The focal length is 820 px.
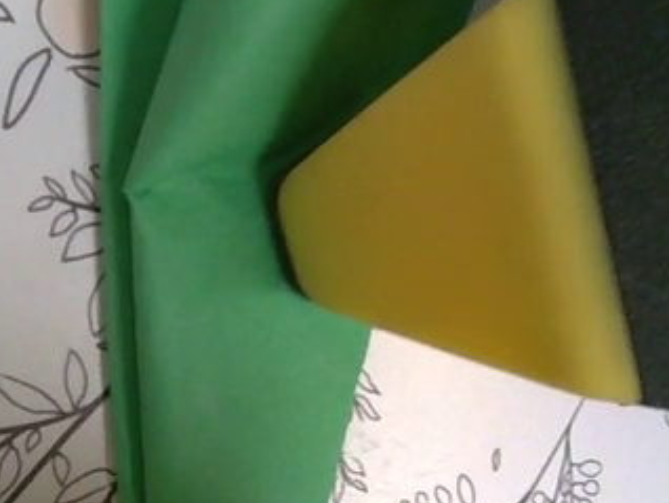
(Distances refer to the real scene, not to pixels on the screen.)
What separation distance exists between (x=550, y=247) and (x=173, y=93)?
1.68 inches

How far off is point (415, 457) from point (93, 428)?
0.044 m

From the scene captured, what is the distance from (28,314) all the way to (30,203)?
0.037 ft

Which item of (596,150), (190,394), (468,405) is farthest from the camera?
(468,405)

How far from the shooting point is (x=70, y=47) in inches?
3.37

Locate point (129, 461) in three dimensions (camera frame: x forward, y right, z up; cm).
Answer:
(8.5, -2.2, -2.2)

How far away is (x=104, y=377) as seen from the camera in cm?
8.5

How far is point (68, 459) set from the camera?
82 millimetres

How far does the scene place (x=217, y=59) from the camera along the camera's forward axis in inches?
3.48

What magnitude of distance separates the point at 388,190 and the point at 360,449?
0.038 metres

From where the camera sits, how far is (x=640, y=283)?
67 millimetres

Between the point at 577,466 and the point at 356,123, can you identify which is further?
the point at 577,466

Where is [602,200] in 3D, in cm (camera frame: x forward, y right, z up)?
(6.6, 2.1, 0.4)

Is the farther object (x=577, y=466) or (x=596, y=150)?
(x=577, y=466)

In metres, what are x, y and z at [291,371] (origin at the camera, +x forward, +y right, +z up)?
(0.096, -0.005, -0.014)

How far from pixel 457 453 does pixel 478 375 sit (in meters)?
0.011

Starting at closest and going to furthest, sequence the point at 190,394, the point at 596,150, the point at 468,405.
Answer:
the point at 596,150 → the point at 190,394 → the point at 468,405

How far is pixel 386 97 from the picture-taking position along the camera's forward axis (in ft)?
0.253

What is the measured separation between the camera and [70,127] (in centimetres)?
8.5

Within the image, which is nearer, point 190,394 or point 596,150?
point 596,150

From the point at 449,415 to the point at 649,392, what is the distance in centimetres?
4.5

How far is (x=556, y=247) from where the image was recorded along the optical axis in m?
0.068

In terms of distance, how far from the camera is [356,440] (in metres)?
0.103
